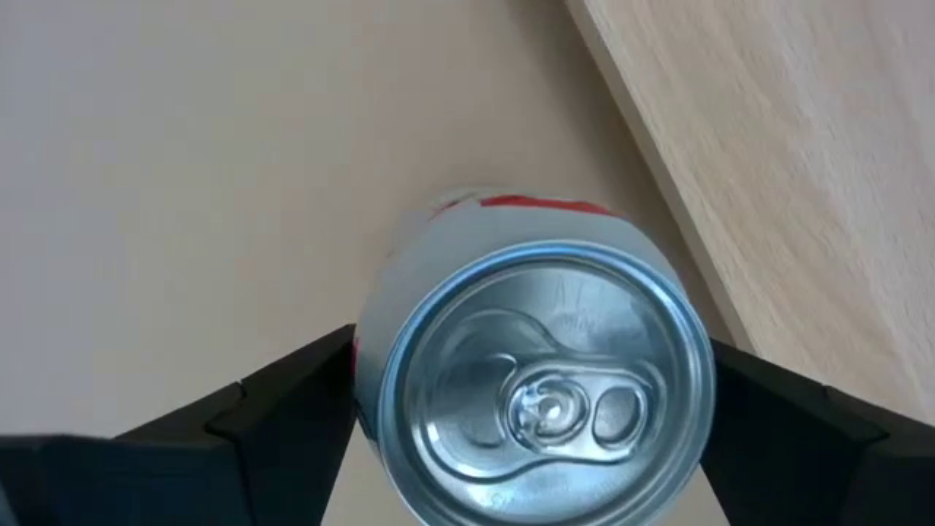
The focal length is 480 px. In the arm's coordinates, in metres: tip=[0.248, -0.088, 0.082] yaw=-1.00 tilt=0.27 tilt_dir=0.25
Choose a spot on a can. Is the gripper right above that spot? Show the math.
Can: pixel (533, 383)
Spot straight below the gripper: (521, 347)
Error right in the picture ≈ -0.003 m
Error up in the picture ≈ 0.002 m
Picture right, in the arm's axes = (cos(yaw), sin(yaw)) = (cos(-1.00), sin(-1.00)) = (0.540, -0.841)
Picture up, in the arm's axes = (-sin(yaw), cos(yaw)) = (0.841, 0.540)
Move = error right * picture right + error up * picture up = -0.003 * (0.540, -0.841) + 0.002 * (0.841, 0.540) = (0.000, 0.004) m
New position = tip + move = (0.248, -0.088) + (0.000, 0.004) = (0.248, -0.084) m
Distance to move = sqrt(0.000^2 + 0.004^2) = 0.004 m
Lined up (within 0.02 m)? 0.004 < 0.02, so yes
